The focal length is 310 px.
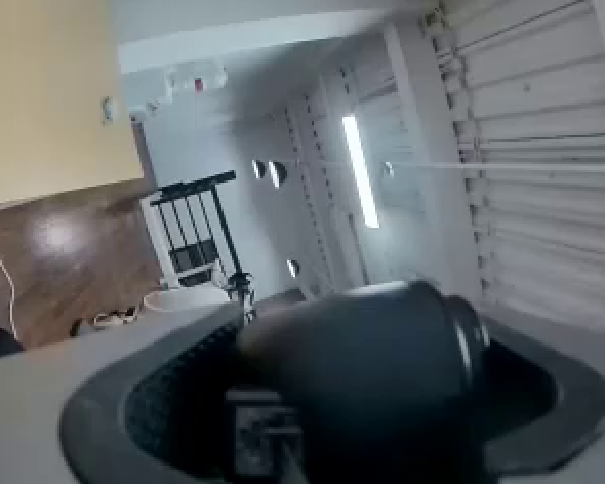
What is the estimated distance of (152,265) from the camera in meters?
3.581

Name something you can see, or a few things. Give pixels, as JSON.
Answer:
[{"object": "cord", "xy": [5, 269]}]

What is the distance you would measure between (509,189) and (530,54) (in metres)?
0.962

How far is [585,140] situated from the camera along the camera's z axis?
1246 millimetres

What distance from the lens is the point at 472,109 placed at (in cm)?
192.2

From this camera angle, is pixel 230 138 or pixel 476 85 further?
pixel 230 138

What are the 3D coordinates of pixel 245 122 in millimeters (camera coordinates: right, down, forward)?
(-1156, -2288, 5660)

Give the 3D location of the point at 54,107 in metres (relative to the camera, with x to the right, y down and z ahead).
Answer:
(-0.551, -0.257, 0.540)

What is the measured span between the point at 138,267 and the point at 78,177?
2688 millimetres

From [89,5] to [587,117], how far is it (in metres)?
2.340

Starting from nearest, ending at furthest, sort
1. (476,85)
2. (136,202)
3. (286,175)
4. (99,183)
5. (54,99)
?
1. (54,99)
2. (99,183)
3. (476,85)
4. (136,202)
5. (286,175)

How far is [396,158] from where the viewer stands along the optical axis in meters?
3.177

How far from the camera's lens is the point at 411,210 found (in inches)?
129.14

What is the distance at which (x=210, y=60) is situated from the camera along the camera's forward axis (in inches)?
80.94

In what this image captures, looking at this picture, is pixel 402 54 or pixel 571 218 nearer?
pixel 571 218

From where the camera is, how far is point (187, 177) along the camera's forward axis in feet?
18.597

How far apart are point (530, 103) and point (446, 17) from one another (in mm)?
919

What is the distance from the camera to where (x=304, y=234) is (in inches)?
253.84
